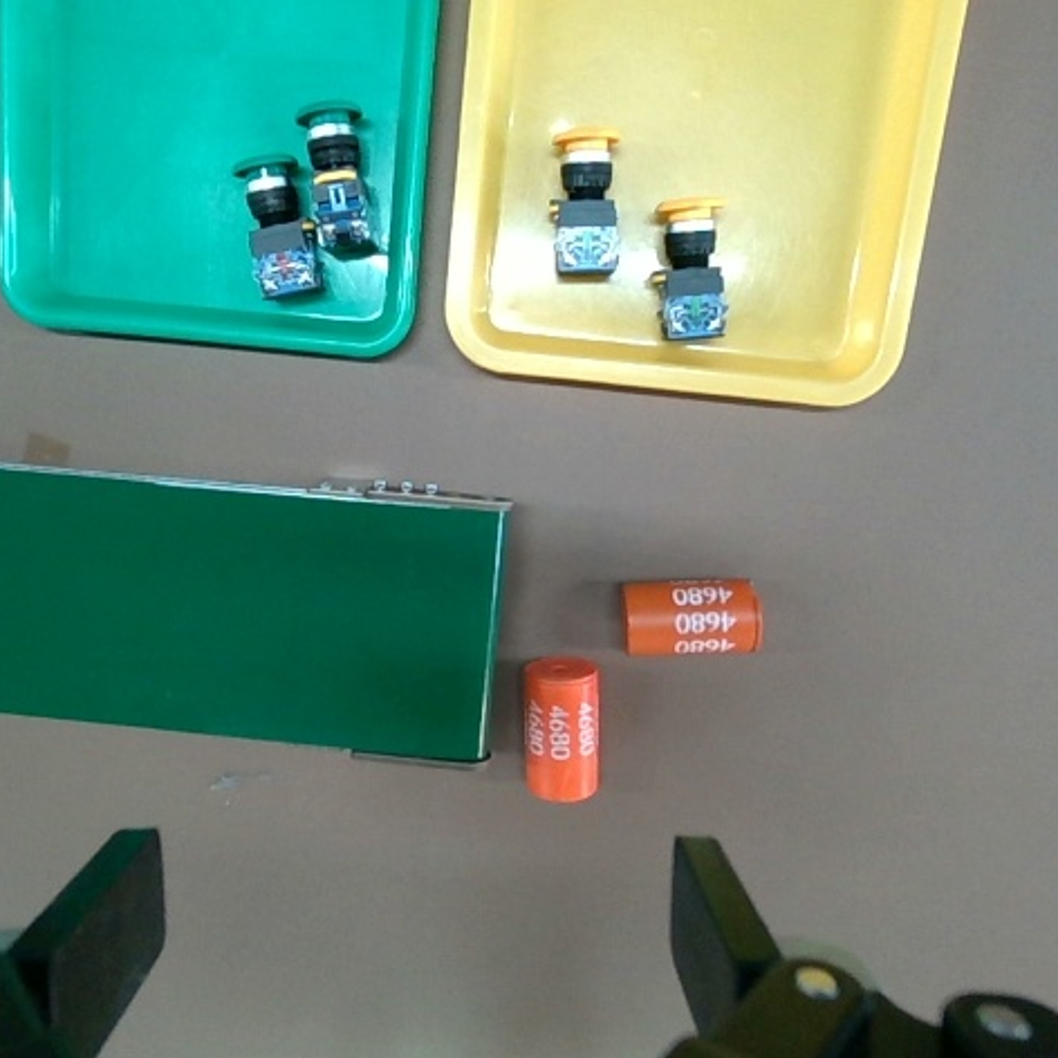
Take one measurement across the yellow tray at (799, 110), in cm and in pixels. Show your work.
True size ≈ 26.6 cm
Edge pixels: (457, 167), (929, 206)
Size in the image = sqrt((929 - 457)^2 + (206 - 167)^2) = 474 px
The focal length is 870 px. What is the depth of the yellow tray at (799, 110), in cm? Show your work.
Depth = focal length * true size / size in the image = 870 * 26.6 / 474 = 48.8 cm
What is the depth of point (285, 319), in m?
0.532
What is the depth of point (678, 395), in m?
0.535
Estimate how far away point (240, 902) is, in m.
0.617
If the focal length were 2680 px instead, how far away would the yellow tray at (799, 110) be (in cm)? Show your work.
Depth = focal length * true size / size in the image = 2680 * 26.6 / 474 = 150.4 cm
